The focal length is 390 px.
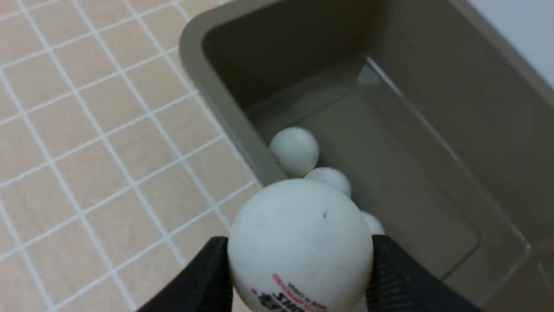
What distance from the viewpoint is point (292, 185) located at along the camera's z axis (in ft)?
0.366

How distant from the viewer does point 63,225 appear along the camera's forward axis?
27.0cm

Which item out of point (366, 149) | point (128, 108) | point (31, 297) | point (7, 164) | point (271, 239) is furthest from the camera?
point (366, 149)

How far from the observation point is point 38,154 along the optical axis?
287mm

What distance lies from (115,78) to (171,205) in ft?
0.397

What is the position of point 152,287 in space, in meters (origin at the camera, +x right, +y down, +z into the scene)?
(-0.089, 0.083, 0.264)

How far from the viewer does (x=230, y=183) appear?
1.009ft

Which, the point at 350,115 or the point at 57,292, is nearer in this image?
the point at 57,292

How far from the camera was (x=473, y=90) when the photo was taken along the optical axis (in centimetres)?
32.4

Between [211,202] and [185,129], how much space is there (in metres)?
0.066

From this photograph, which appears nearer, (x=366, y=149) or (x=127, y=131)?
(x=127, y=131)

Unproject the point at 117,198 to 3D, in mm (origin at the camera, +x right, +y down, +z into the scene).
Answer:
(-121, 26, 285)

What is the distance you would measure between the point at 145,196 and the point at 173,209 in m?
0.023

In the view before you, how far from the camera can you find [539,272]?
1.080 ft

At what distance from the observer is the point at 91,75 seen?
32.4 centimetres

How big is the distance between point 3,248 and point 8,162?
0.062m

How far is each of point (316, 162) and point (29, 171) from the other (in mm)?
208

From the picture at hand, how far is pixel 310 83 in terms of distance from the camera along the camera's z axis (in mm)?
366

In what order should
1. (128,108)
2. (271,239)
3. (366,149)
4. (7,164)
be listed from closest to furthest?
(271,239), (7,164), (128,108), (366,149)

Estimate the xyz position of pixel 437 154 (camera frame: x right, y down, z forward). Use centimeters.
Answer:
(13.9, -0.7, 35.9)

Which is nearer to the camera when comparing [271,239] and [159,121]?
[271,239]

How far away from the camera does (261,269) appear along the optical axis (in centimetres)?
9.9

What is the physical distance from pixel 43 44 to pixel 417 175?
33.5 cm
